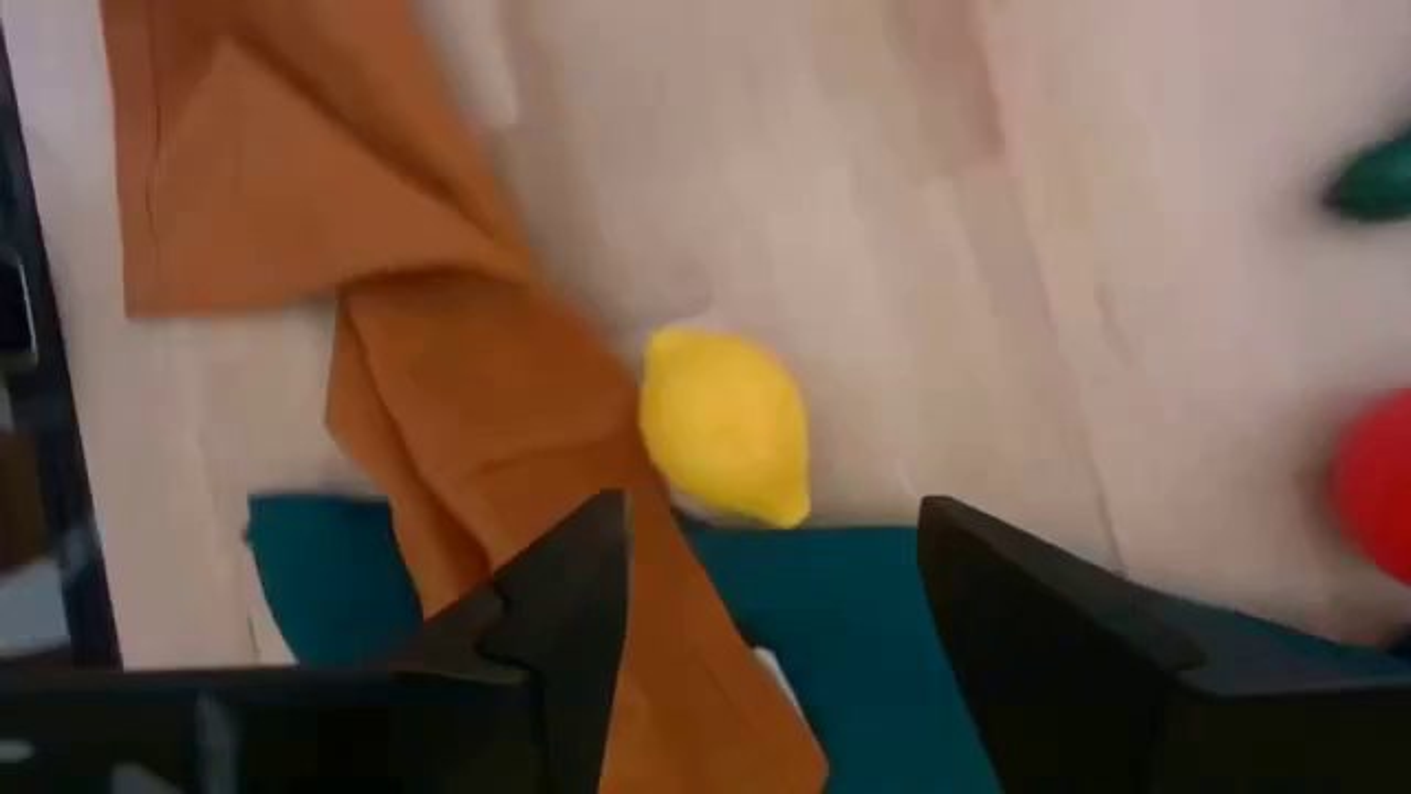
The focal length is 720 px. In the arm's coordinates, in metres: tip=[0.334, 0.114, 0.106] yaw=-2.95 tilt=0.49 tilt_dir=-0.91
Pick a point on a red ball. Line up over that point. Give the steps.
Red ball: at (1374, 455)
Going straight down, the gripper lands at: (816, 494)
Gap right in the picture ≈ 0.131 m
Gap up in the picture ≈ 0.010 m
Picture right, in the arm's axes = (cos(yaw), sin(yaw)) = (cos(-2.95), sin(-2.95)) = (-0.982, -0.190)
Picture up, in the arm's axes = (-sin(yaw), cos(yaw)) = (0.190, -0.982)
Move = gap right × picture right + gap up × picture up = 0.131 × (-0.982, -0.190) + 0.010 × (0.190, -0.982) = (-0.127, -0.035) m
Target = tip + move = (0.334, 0.114) + (-0.127, -0.035) = (0.207, 0.079) m
Length of the move = √((-0.127)² + (-0.035)²) = 0.132 m
Already lined up (within 0.02 m)? 0.132 ≥ 0.02, so no
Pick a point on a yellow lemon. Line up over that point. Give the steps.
Yellow lemon: at (722, 417)
Going straight down, the gripper lands at: (816, 494)
Gap right in the picture ≈ -0.022 m
Gap up in the picture ≈ 0.019 m
Picture right, in the arm's axes = (cos(yaw), sin(yaw)) = (cos(-2.95), sin(-2.95)) = (-0.982, -0.190)
Picture up, in the arm's axes = (-sin(yaw), cos(yaw)) = (0.190, -0.982)
Move = gap right × picture right + gap up × picture up = -0.022 × (-0.982, -0.190) + 0.019 × (0.190, -0.982) = (0.025, -0.014) m
Target = tip + move = (0.334, 0.114) + (0.025, -0.014) = (0.359, 0.100) m
Length of the move = √(0.025² + (-0.014)²) = 0.029 m
Already lined up (within 0.02 m)? 0.029 ≥ 0.02, so no
